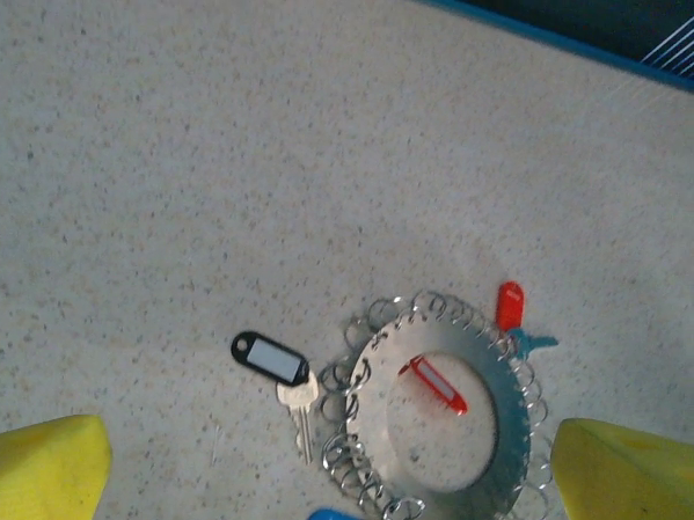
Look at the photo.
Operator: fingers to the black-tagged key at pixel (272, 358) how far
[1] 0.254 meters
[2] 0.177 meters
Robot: 2
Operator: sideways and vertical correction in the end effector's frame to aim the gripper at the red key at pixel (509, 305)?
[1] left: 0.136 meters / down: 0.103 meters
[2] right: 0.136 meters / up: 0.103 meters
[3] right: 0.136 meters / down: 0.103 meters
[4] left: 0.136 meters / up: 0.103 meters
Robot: 3
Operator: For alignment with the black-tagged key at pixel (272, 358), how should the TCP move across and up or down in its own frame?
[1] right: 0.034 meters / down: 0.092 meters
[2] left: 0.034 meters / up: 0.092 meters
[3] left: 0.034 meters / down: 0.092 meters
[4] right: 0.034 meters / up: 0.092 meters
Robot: 3
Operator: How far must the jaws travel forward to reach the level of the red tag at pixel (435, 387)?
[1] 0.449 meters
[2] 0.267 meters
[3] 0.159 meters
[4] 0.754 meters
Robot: 3
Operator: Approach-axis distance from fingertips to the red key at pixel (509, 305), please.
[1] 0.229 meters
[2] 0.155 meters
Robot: 1
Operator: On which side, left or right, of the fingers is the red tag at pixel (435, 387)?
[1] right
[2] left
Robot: 1
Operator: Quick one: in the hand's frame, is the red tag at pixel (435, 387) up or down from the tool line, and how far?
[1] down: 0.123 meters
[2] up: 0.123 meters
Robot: 1
